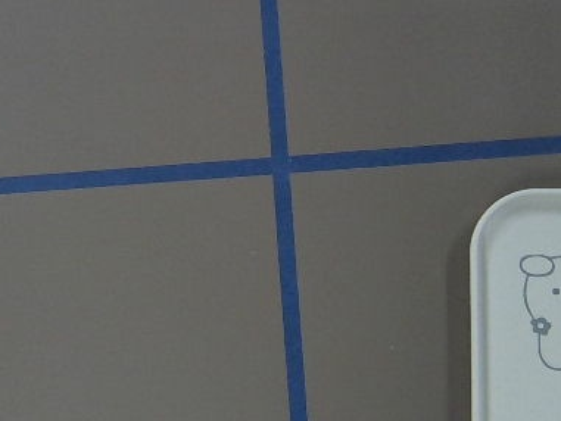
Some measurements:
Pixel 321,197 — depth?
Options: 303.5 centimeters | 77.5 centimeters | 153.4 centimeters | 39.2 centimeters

39.2 centimeters

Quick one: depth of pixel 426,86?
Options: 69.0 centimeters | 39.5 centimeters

39.5 centimeters

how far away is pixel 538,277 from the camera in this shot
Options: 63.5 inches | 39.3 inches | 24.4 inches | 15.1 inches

15.1 inches

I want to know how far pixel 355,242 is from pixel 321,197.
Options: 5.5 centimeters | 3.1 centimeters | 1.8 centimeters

3.1 centimeters

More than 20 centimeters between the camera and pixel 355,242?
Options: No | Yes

Yes

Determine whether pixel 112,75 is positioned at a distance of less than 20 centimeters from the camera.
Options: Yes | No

No

